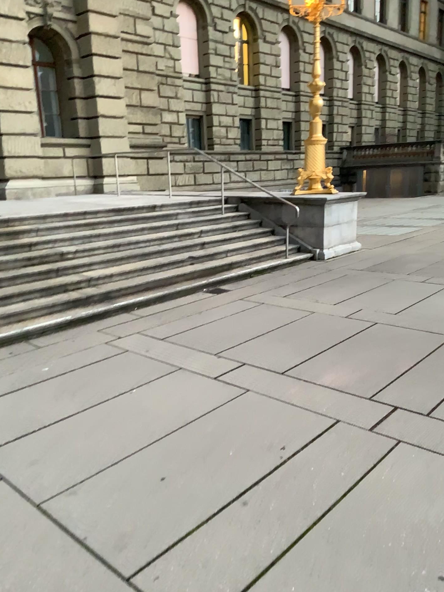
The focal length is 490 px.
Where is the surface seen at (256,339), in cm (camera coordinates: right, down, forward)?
(34, 43, 482)

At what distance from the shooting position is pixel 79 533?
227cm

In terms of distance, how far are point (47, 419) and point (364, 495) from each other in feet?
6.95

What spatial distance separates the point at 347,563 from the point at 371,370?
6.98 feet

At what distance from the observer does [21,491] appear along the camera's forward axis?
8.54 ft

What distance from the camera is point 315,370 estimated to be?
4.03 m

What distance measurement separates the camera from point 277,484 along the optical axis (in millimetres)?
2567

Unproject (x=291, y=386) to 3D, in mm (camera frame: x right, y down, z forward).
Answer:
(528, 685, 3747)

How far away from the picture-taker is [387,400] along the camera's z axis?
11.3ft

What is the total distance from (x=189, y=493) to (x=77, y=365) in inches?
85.3

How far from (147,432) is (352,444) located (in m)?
1.26

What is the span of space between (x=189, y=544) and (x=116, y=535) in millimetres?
338

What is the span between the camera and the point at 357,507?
2.36 m

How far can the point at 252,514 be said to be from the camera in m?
2.35

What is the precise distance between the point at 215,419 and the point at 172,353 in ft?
4.49

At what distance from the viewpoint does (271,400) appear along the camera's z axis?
11.6ft

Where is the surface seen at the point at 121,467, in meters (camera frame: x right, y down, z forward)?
(-0.56, 0.96, 2.77)

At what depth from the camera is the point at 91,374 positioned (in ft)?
13.5
